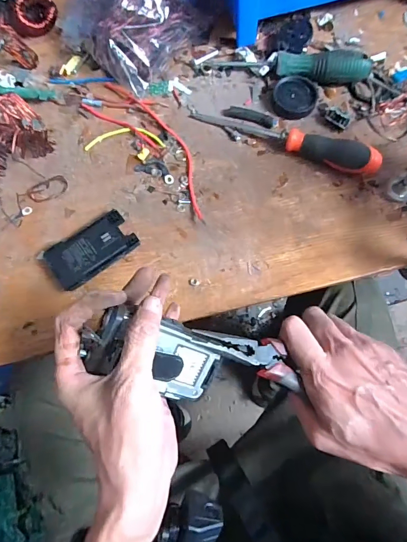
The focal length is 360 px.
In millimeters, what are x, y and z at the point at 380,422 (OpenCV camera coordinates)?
(127, 109, 261)

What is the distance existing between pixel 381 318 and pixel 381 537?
0.866 feet

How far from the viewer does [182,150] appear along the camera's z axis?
0.423 metres

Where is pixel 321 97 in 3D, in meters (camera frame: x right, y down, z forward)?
(0.143, -0.211, 0.442)

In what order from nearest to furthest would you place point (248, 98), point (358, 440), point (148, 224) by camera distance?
point (358, 440) < point (148, 224) < point (248, 98)

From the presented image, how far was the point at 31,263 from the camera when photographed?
38.9cm

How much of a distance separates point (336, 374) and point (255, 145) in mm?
275

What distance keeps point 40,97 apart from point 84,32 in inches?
3.84

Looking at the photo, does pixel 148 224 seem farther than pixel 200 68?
No

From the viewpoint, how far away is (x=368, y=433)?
0.860 feet

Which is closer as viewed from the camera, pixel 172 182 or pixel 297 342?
pixel 297 342

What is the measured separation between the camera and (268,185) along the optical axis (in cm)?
41.2

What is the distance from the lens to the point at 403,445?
10.02 inches

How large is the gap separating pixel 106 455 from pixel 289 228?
0.922ft

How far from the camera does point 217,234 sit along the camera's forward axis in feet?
1.298

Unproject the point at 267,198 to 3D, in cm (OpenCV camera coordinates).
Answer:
(7.2, -8.2, 40.7)

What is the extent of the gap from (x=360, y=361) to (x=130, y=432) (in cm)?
17.8

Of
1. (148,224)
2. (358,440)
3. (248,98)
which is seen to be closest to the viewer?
(358,440)

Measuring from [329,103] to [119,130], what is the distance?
0.833 ft

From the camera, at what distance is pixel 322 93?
1.452 ft

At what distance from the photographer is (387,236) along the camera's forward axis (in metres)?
0.393

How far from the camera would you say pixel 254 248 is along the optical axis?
390mm
